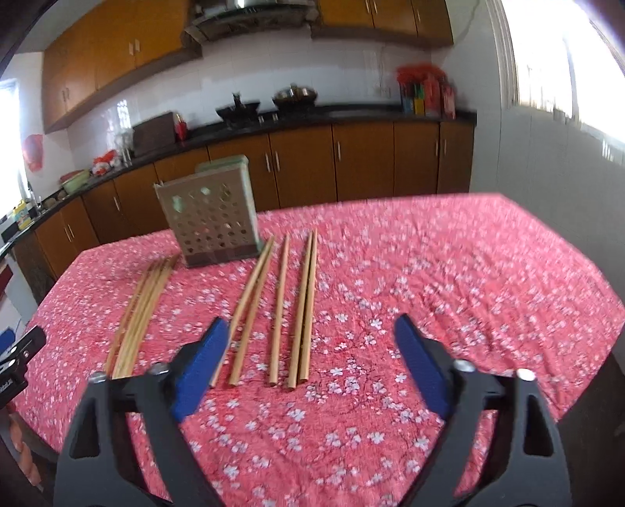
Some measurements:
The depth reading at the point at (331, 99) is 1.698 metres.
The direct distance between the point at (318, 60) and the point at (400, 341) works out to 2.129 metres.
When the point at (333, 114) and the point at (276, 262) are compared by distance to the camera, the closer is the point at (276, 262).
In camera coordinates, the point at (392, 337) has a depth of 0.222 metres.
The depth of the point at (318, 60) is 1.495 metres.
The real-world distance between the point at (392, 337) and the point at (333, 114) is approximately 1.615 metres.
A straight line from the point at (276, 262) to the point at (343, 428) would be 0.246 metres long.
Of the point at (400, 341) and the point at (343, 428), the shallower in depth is the point at (400, 341).
